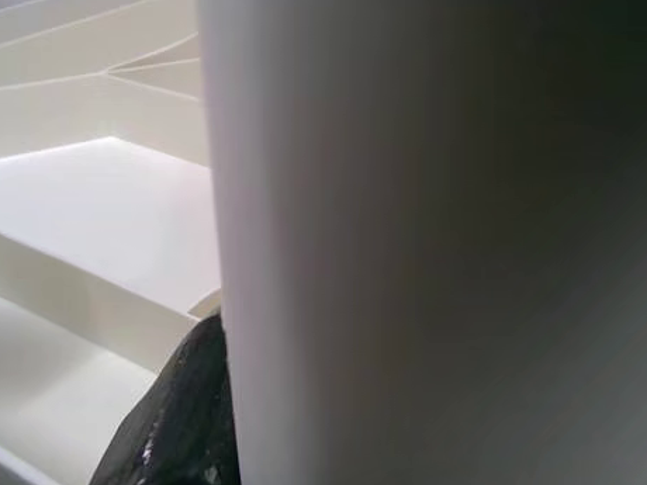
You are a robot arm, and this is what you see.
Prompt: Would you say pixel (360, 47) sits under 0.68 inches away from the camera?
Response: Nope.

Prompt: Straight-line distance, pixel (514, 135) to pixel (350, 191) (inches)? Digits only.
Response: 0.5

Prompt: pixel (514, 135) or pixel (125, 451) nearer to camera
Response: pixel (514, 135)

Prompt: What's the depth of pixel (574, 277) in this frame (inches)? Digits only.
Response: 1.8

